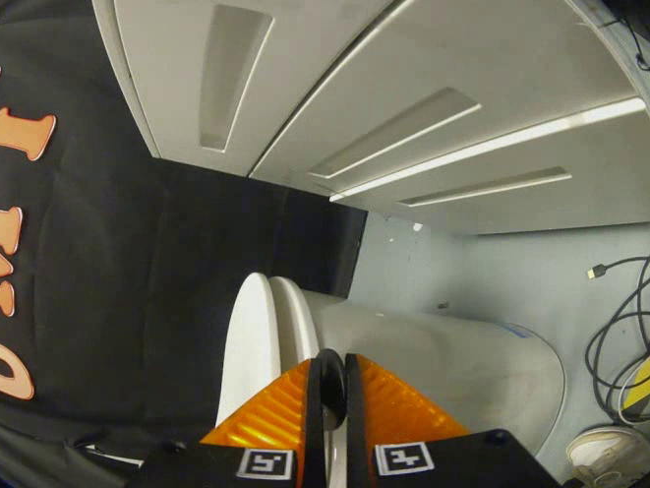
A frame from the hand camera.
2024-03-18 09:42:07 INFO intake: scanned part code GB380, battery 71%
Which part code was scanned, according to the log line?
The scanned part code was GB380.
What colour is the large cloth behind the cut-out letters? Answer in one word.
Black
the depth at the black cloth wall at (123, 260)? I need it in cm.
73.7
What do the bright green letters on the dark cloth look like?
The letters on the dark cloth are orange, not bright green.
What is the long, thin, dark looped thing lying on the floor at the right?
A cable with a plug
